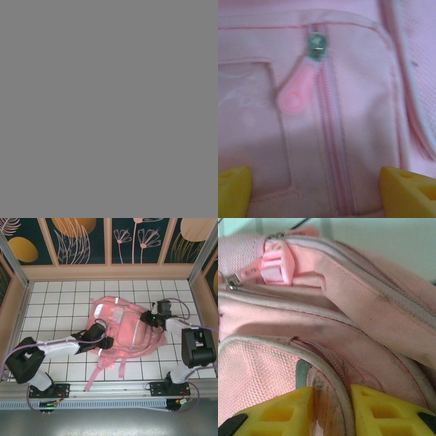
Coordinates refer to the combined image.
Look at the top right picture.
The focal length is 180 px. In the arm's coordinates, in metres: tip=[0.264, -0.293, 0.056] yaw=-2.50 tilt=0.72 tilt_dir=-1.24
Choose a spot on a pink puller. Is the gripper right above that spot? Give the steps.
Pink puller: pixel (291, 95)
Going straight down, the gripper lands at: (314, 175)
Gap right in the picture ≈ -0.015 m
Gap up in the picture ≈ 0.040 m
Picture right, in the arm's axes = (cos(yaw), sin(yaw)) = (cos(-2.50), sin(-2.50)) = (-0.801, -0.598)
Picture up, in the arm's axes = (-sin(yaw), cos(yaw)) = (0.598, -0.801)
Move = gap right · picture right + gap up · picture up = -0.015 · (-0.801, -0.598) + 0.040 · (0.598, -0.801) = (0.036, -0.023) m
New position = tip + move = (0.264, -0.293) + (0.036, -0.023) = (0.300, -0.316) m
Distance to move = √(0.036² + (-0.023)²) = 0.043 m
Lined up (within 0.02 m)? 0.043 ≥ 0.02, so no
